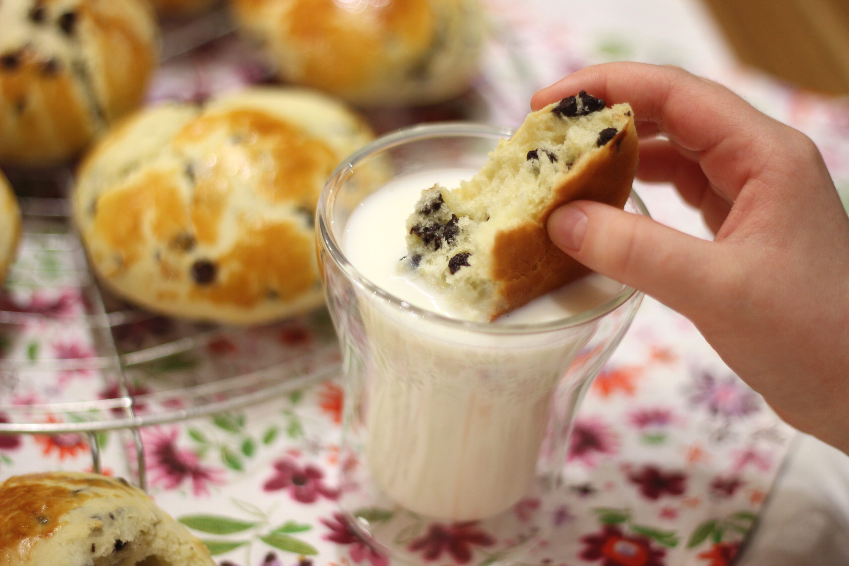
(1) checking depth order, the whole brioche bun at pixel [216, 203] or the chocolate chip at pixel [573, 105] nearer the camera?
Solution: chocolate chip
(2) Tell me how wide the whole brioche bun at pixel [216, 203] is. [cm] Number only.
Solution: 7.5
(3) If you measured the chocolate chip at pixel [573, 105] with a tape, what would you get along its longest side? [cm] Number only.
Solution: 1.3
